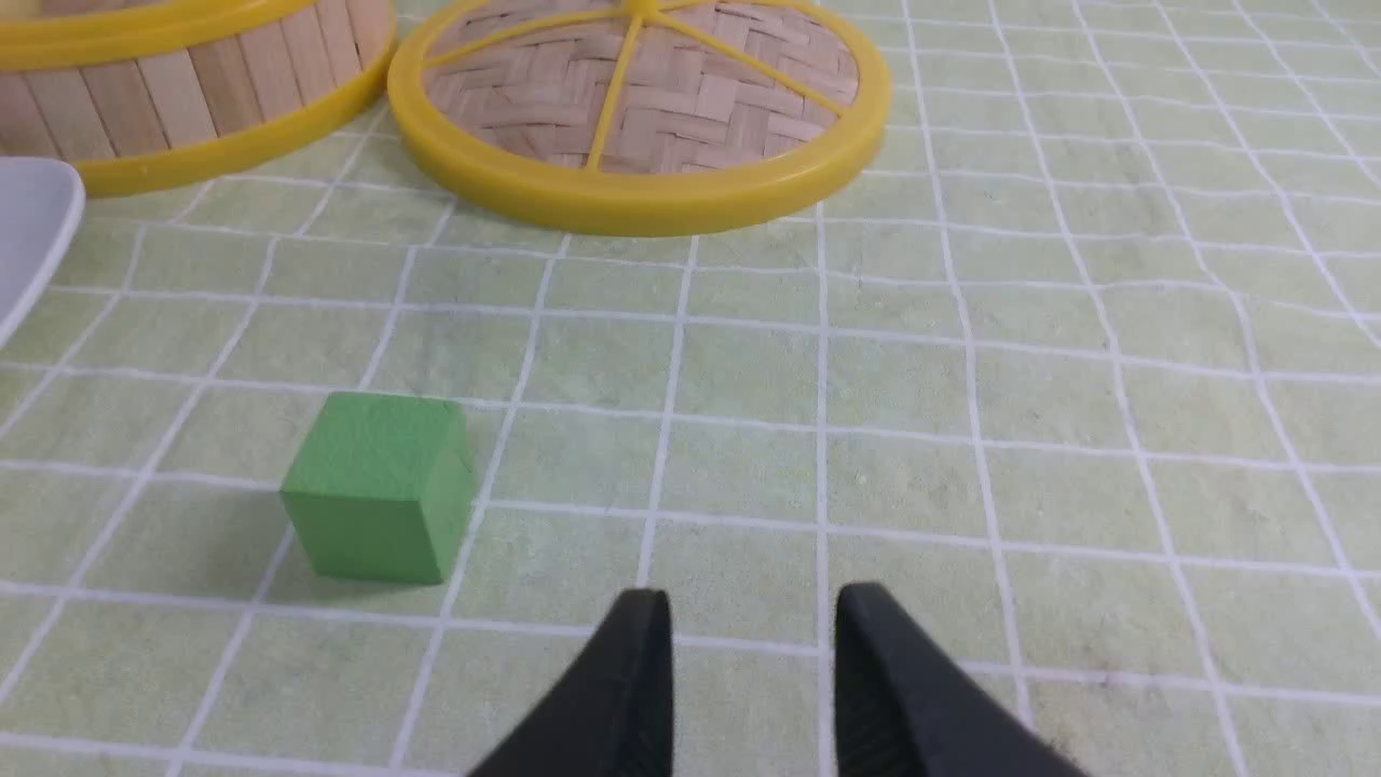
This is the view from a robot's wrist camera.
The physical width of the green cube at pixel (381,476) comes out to 5 centimeters.
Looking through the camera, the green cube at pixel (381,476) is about 24 centimeters away.
